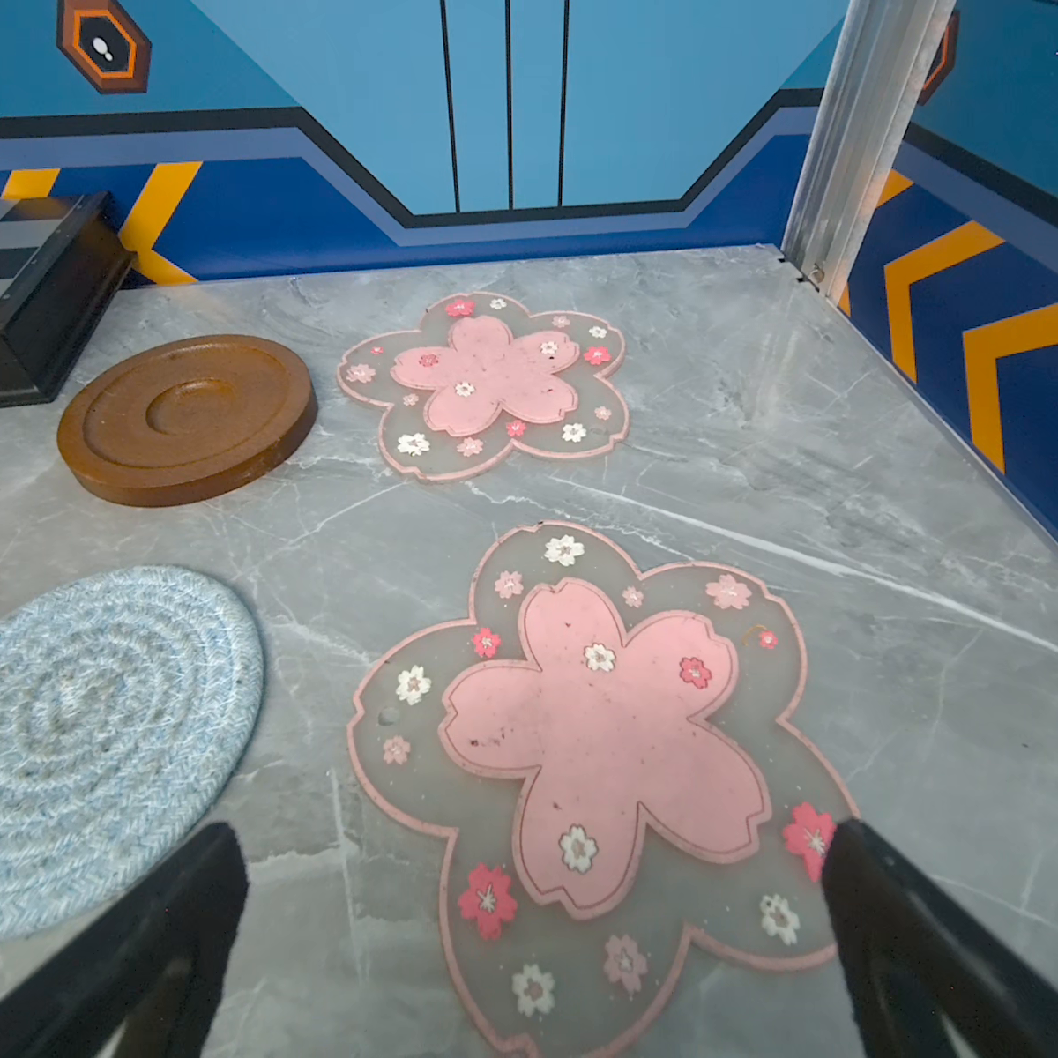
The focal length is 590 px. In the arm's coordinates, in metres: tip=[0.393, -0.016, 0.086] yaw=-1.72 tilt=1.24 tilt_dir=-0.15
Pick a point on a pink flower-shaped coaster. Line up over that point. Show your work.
Pink flower-shaped coaster: pixel (572, 733)
Where the gripper would land: (524, 955)
Error right in the picture: about 0.015 m
Error up in the picture: about 0.054 m
Picture right, in the arm's axes = (cos(yaw), sin(yaw)) = (cos(-1.72), sin(-1.72)) = (-0.149, -0.989)
Picture up, in the arm's axes = (-sin(yaw), cos(yaw)) = (0.989, -0.149)
Move = error right * picture right + error up * picture up = 0.015 * (-0.149, -0.989) + 0.054 * (0.989, -0.149) = (0.051, -0.023) m
New position = tip + move = (0.393, -0.016) + (0.051, -0.023) = (0.444, -0.039) m
Distance to move = sqrt(0.051^2 + (-0.023)^2) = 0.056 m
Lined up before moving (within 0.02 m)? 0.056 >= 0.02, so no
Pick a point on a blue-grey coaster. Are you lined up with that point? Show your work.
Blue-grey coaster: pixel (72, 740)
Where the gripper would land: (524, 955)
Error right in the picture: about -0.138 m
Error up in the picture: about 0.053 m
Picture right, in the arm's axes = (cos(yaw), sin(yaw)) = (cos(-1.72), sin(-1.72)) = (-0.149, -0.989)
Picture up, in the arm's axes = (-sin(yaw), cos(yaw)) = (0.989, -0.149)
Move = error right * picture right + error up * picture up = -0.138 * (-0.149, -0.989) + 0.053 * (0.989, -0.149) = (0.073, 0.129) m
New position = tip + move = (0.393, -0.016) + (0.073, 0.129) = (0.466, 0.113) m
Distance to move = sqrt(0.073^2 + 0.129^2) = 0.148 m
Lined up (within 0.02 m)? 0.148 >= 0.02, so no
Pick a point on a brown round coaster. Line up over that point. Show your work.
Brown round coaster: pixel (202, 409)
Where the gripper would land: (524, 955)
Error right in the picture: about -0.152 m
Error up in the picture: about 0.202 m
Picture right, in the arm's axes = (cos(yaw), sin(yaw)) = (cos(-1.72), sin(-1.72)) = (-0.149, -0.989)
Picture up, in the arm's axes = (-sin(yaw), cos(yaw)) = (0.989, -0.149)
Move = error right * picture right + error up * picture up = -0.152 * (-0.149, -0.989) + 0.202 * (0.989, -0.149) = (0.222, 0.120) m
New position = tip + move = (0.393, -0.016) + (0.222, 0.120) = (0.615, 0.104) m
Distance to move = sqrt(0.222^2 + 0.120^2) = 0.252 m
Lined up before moving (within 0.02 m)? 0.252 >= 0.02, so no
